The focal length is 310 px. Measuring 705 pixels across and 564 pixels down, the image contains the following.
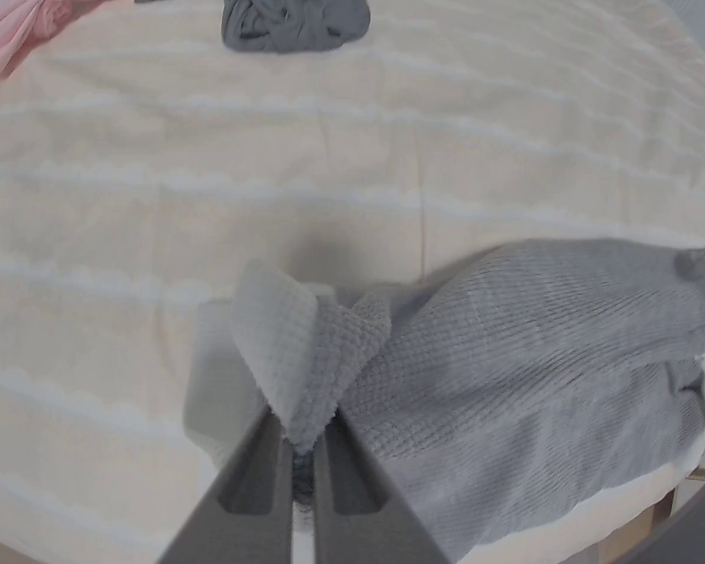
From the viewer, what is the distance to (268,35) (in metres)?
0.210

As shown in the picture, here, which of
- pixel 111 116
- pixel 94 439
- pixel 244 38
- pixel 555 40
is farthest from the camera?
pixel 555 40

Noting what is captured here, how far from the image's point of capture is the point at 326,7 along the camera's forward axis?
0.213 meters

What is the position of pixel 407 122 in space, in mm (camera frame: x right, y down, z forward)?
(47, -125, 227)

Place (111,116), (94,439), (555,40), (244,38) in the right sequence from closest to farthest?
(94,439)
(111,116)
(244,38)
(555,40)

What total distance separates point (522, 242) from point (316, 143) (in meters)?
0.171

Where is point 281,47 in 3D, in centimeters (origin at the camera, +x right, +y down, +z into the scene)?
(-5.6, -20.3, 21.6)

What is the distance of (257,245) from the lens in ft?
0.598

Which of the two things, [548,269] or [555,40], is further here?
[555,40]

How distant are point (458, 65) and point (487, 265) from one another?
21.7 cm

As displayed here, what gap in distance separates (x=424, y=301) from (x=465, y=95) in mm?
200

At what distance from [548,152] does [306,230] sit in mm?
242

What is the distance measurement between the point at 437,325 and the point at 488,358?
3.9 cm

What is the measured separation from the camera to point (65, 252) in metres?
0.152

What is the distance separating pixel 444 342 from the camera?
17.4 centimetres

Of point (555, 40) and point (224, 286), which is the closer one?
point (224, 286)

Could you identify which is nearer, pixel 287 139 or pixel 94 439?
pixel 94 439

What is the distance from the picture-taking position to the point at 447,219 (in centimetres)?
21.4

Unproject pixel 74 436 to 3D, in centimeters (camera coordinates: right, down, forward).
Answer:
(-16.2, 10.3, 13.4)

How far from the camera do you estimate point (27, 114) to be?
0.157 meters

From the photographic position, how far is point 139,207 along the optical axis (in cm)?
17.0

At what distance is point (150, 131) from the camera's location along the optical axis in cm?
18.1

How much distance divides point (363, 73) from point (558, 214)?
20.8 cm
